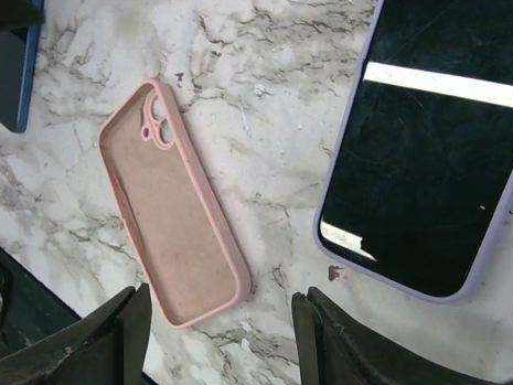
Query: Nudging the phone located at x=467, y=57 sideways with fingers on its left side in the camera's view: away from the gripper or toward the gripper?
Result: Away from the gripper.
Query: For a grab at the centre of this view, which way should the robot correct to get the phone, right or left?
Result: Right.
